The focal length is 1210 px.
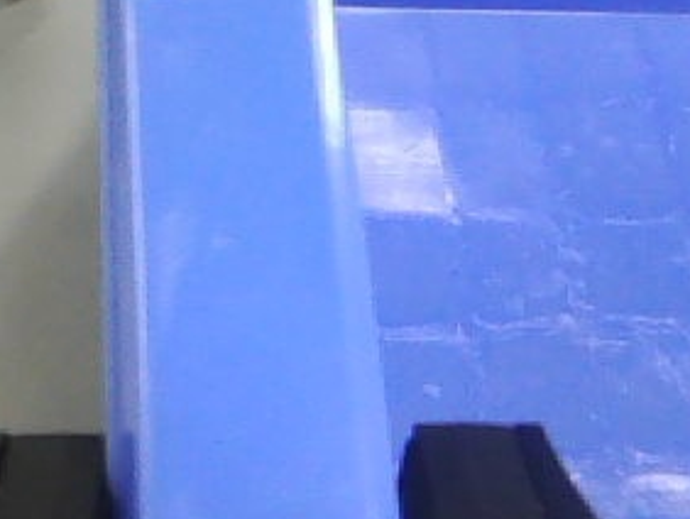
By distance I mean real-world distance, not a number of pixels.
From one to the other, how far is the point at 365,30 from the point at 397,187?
47 mm

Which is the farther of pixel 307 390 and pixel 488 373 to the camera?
pixel 488 373

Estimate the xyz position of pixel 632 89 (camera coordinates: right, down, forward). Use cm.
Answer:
(7.7, -4.6, 33.2)

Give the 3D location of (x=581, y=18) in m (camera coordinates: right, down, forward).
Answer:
(0.065, -0.067, 0.337)

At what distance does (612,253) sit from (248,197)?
8.30 inches

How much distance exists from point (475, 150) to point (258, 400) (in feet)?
0.72

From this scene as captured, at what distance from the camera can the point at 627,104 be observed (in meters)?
0.33

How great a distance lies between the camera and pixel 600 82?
1.086 ft

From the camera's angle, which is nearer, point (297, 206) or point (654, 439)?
point (297, 206)

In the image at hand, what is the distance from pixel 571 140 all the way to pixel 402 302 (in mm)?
66

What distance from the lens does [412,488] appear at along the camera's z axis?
102 millimetres

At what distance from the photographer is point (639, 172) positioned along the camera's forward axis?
32.2 cm

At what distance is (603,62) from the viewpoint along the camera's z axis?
0.33 meters

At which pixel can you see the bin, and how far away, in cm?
[218, 59], 10.6 cm

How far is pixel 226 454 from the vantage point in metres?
0.10

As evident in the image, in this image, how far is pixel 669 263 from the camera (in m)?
0.32

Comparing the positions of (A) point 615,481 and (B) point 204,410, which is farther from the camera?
(A) point 615,481

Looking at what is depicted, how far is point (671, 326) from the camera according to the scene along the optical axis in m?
0.31
